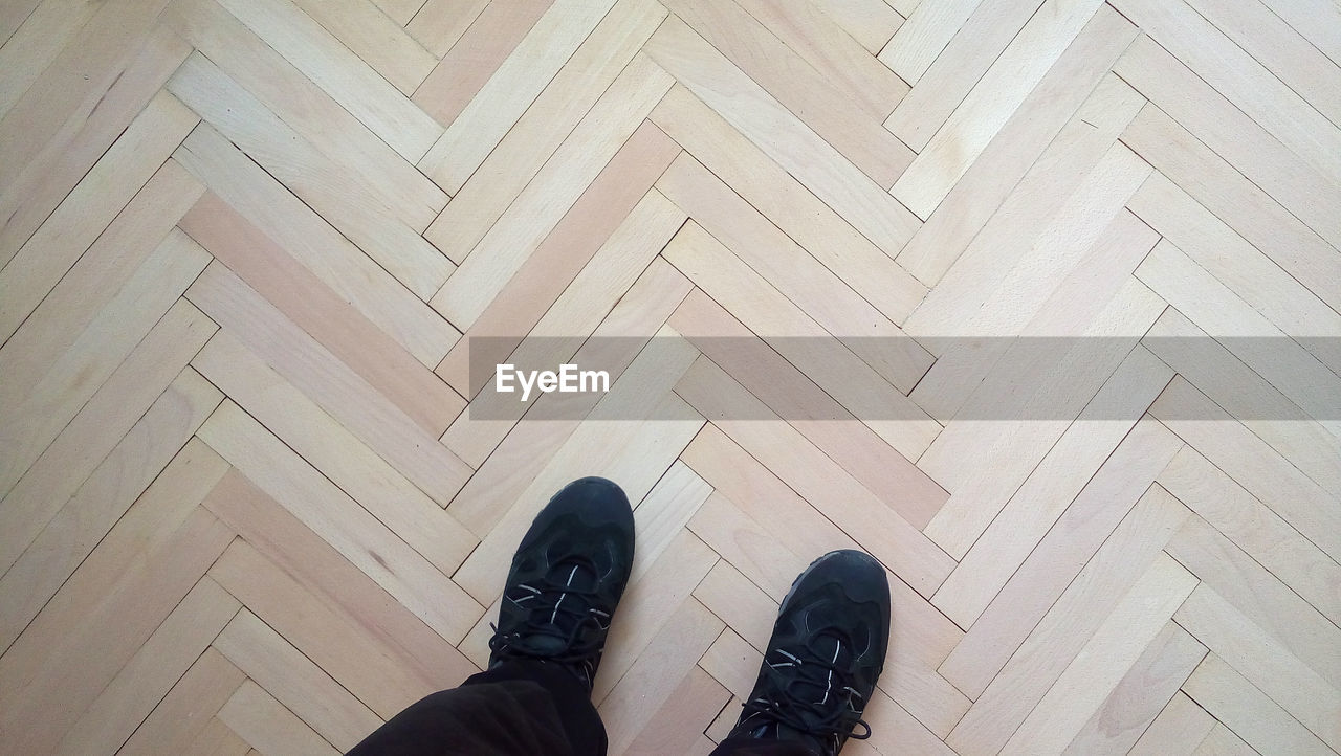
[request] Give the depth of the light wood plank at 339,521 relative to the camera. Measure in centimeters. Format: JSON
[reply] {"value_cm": 92.0}
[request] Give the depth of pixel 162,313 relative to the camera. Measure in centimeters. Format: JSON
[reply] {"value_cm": 93.2}
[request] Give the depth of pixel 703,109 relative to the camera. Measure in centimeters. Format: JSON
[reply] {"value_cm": 94.1}
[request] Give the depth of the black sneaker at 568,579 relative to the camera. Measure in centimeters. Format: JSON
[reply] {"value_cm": 90.4}
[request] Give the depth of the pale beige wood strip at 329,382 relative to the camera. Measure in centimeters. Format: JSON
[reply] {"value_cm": 92.8}
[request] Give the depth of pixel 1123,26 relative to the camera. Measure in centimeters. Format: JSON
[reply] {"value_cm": 95.4}
